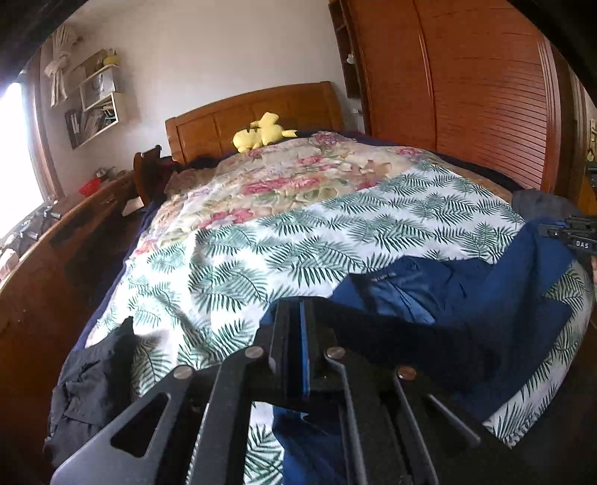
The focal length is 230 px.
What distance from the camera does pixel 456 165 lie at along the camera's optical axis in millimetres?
701

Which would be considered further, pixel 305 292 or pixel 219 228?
pixel 219 228

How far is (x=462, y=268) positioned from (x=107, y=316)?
0.81 metres

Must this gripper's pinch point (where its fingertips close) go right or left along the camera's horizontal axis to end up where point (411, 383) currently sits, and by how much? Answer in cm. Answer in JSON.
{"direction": "right", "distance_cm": 3.9}

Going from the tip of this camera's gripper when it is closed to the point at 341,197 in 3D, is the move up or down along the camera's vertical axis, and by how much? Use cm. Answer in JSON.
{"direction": "up", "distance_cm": 19.9}

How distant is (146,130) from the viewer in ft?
4.77

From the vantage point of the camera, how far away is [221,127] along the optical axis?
1571 millimetres

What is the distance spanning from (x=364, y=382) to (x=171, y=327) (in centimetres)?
41.7

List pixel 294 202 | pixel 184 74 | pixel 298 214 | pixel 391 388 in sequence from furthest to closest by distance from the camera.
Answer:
pixel 184 74 > pixel 294 202 > pixel 298 214 > pixel 391 388

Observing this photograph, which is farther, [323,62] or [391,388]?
[323,62]

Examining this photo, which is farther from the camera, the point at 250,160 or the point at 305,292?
the point at 250,160

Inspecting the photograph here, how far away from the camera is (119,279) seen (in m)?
0.58

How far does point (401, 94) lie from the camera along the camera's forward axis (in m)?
1.05

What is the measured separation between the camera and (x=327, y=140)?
1.50 meters

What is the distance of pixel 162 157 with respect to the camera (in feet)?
5.22

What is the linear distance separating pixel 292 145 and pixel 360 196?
95.9 centimetres

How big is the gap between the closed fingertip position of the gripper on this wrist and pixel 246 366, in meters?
0.06

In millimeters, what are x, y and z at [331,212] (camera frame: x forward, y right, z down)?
(653, 102, -102)

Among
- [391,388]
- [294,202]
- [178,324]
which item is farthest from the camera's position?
[294,202]

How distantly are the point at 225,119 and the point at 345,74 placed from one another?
1.15m

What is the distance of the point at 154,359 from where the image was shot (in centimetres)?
30.1

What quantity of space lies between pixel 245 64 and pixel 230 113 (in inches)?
18.92

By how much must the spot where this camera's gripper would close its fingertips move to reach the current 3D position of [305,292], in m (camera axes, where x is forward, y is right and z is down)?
(0.291, 0.018, 0.048)

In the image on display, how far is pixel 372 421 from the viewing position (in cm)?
4.6

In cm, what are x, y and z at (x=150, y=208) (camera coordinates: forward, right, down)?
(104.5, -78.8, -21.5)

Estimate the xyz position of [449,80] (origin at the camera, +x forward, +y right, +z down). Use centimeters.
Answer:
(66.7, 71.7, -78.4)

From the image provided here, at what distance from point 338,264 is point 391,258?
0.11 m
